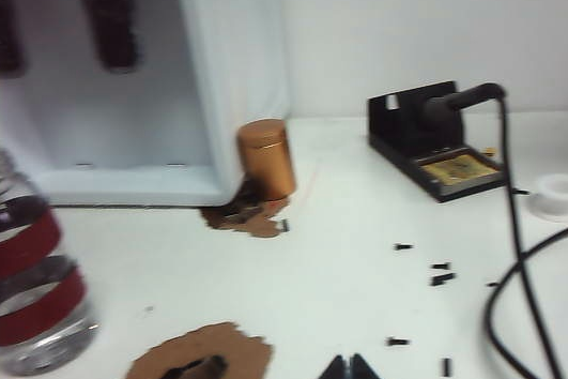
Is the copper canister @ (x=262, y=139)'s pixel column index in the image higher than the bottle @ (x=44, y=326)'s?
yes
With x increasing rightward in the image, would sorting the list [the bottle @ (x=44, y=326), the copper canister @ (x=262, y=139)] by ascending x leave it unchanged?
yes
With equal real widths, which would appear wider in the image: the copper canister @ (x=262, y=139) or the bottle @ (x=44, y=326)?
the bottle
